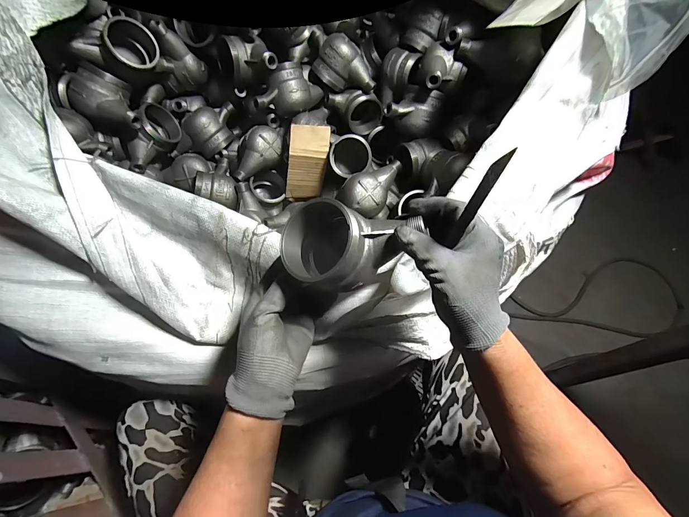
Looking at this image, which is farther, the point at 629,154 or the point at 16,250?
the point at 629,154

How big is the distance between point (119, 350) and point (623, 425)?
4.609ft

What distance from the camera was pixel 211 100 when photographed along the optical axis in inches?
26.66

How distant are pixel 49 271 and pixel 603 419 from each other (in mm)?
1470

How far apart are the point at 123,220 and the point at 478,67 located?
0.56m

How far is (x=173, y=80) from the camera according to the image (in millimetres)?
621

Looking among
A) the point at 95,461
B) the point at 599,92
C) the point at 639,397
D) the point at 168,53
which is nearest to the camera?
the point at 599,92

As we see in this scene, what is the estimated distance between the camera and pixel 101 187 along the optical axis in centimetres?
37.9

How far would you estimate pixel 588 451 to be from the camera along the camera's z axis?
0.27 meters

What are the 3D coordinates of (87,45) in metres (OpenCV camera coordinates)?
(-0.408, -0.339, 0.503)

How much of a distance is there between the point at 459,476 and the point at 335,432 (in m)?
0.60

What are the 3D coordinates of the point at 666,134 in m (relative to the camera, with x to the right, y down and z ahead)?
(1.177, -0.454, 1.158)

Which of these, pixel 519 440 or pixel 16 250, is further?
pixel 16 250

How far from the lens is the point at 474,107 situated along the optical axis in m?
0.54

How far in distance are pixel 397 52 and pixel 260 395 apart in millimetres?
630

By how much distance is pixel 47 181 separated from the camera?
36.4cm

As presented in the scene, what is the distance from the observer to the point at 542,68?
351 mm

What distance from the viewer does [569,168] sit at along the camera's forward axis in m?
0.37

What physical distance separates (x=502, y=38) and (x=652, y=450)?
1274 millimetres

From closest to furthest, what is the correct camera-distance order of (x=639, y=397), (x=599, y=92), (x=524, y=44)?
(x=599, y=92) → (x=524, y=44) → (x=639, y=397)

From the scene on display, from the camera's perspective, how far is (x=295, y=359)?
300 millimetres

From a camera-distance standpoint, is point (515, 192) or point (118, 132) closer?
point (515, 192)

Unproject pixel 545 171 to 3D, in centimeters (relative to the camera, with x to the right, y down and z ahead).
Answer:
(23.1, -10.0, 36.3)
